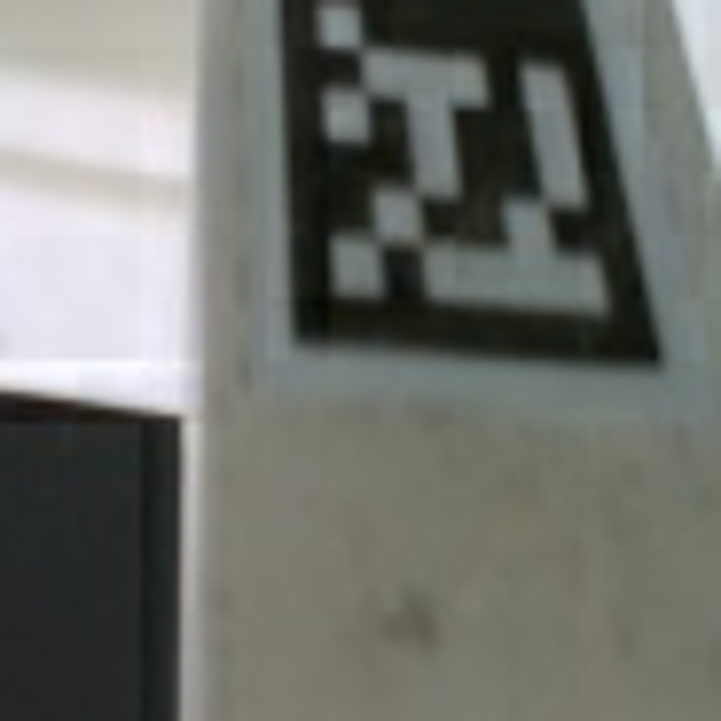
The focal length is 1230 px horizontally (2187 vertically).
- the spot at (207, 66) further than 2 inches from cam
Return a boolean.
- true
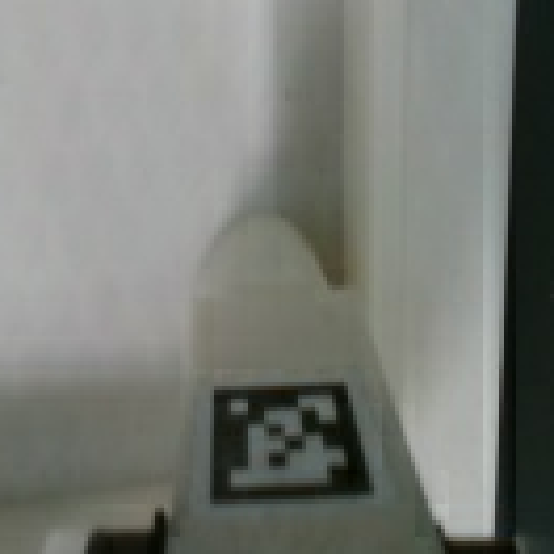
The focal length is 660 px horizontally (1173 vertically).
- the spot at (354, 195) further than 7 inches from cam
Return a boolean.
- false
